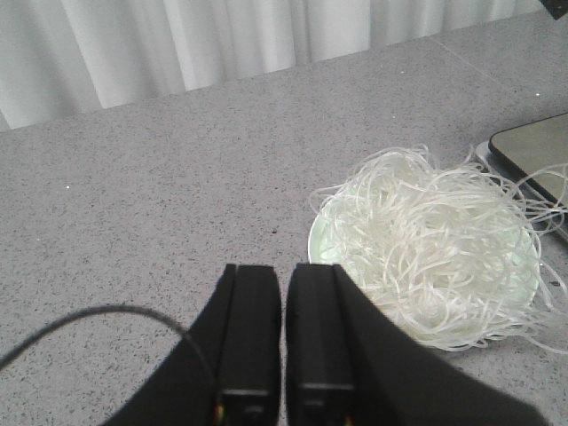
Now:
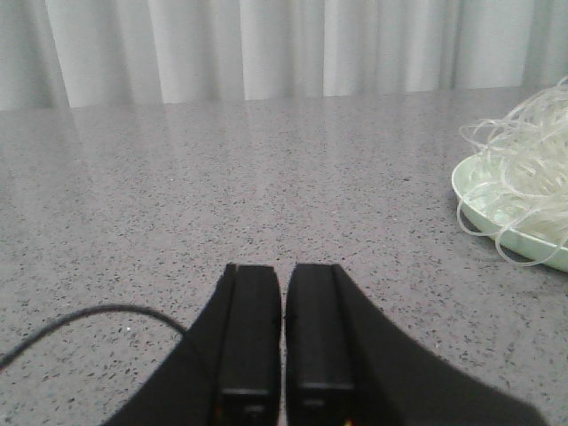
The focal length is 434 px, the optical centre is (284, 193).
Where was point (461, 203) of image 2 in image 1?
hidden
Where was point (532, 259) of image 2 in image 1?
hidden
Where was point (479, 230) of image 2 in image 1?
hidden
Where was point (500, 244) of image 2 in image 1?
hidden
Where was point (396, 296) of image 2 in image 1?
hidden
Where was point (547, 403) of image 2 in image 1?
out of view
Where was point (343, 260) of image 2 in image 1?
hidden
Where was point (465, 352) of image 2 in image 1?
out of view
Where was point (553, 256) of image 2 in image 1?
hidden
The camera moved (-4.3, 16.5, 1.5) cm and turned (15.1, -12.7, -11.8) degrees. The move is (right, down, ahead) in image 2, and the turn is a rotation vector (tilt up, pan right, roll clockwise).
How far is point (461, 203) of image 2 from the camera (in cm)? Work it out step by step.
Match in image 1: hidden, so can't triangulate
Depth by eye ≈ 30.0 cm
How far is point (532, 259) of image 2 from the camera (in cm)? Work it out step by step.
Match in image 1: hidden, so can't triangulate
Depth by eye ≈ 25.8 cm
